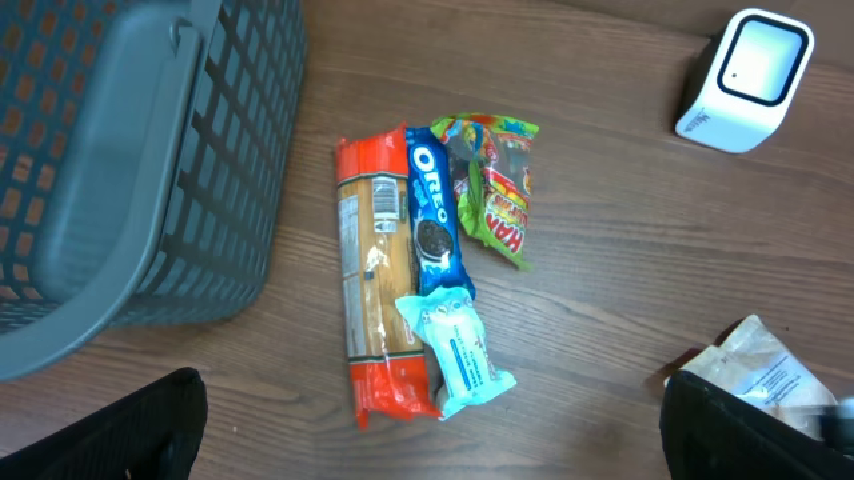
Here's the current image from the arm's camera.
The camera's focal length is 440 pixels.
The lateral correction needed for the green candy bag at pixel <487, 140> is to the right.
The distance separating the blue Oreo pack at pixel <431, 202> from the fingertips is 360 mm.
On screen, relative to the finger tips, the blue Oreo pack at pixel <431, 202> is higher.
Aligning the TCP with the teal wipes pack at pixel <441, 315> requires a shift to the right.
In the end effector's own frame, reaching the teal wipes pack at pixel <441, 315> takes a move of 12 mm to the right, 169 mm down and 263 mm forward.
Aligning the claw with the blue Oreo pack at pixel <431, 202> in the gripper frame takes 3 mm to the right and 89 mm down.
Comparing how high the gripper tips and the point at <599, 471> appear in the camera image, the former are higher.
